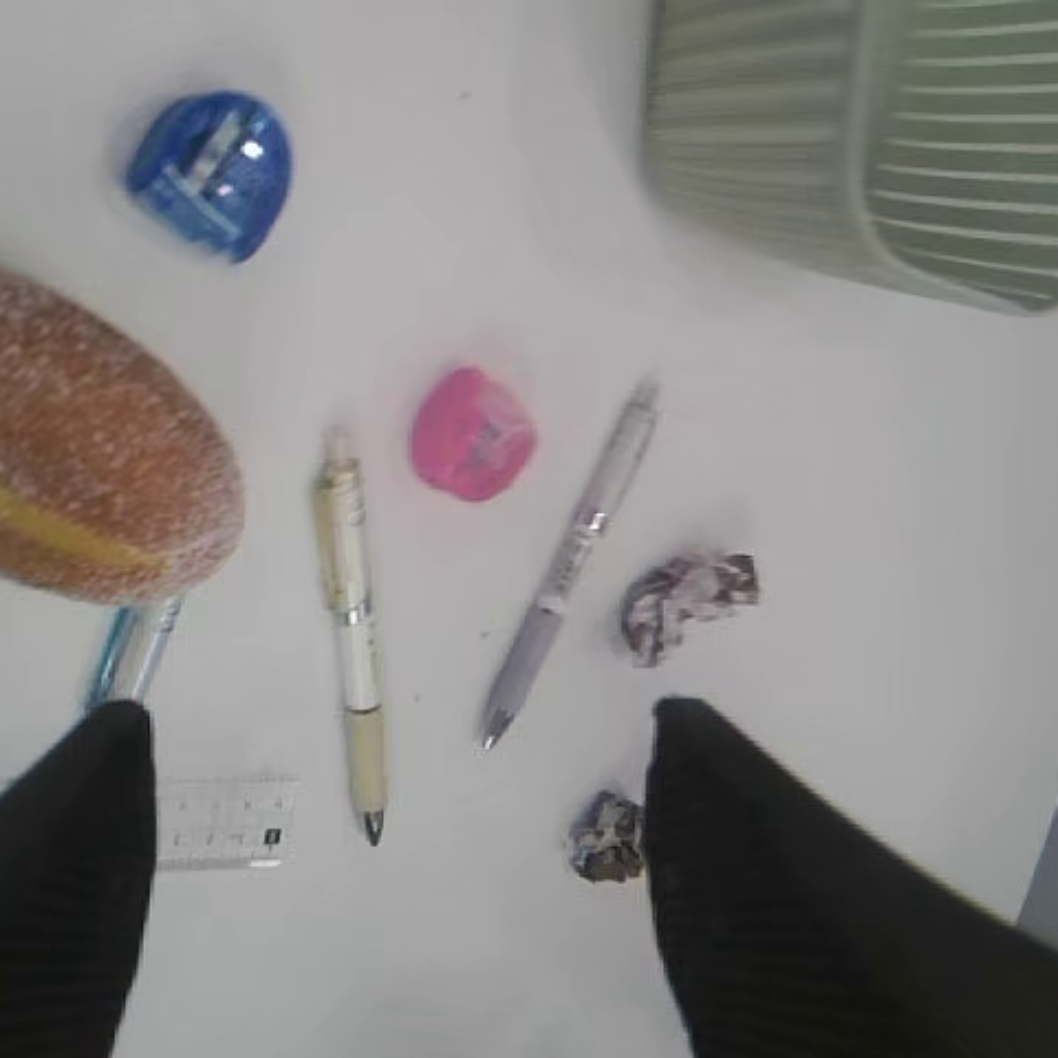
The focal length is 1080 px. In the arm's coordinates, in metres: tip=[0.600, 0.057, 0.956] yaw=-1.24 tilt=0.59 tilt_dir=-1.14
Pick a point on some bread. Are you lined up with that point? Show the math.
Bread: pixel (16, 422)
Spot straight below the gripper: (45, 477)
Gap right in the picture ≈ -0.004 m
Gap up in the picture ≈ 0.012 m
Picture right, in the arm's axes = (cos(yaw), sin(yaw)) = (cos(-1.24), sin(-1.24)) = (0.325, -0.946)
Picture up, in the arm's axes = (-sin(yaw), cos(yaw)) = (0.946, 0.325)
Move = gap right · picture right + gap up · picture up = -0.004 · (0.325, -0.946) + 0.012 · (0.946, 0.325) = (0.010, 0.008) m
Goal = tip + move = (0.600, 0.057) + (0.010, 0.008) = (0.610, 0.065) m
Distance to move = √(0.010² + 0.008²) = 0.013 m
Lined up (within 0.02 m)? 0.013 < 0.02, so yes
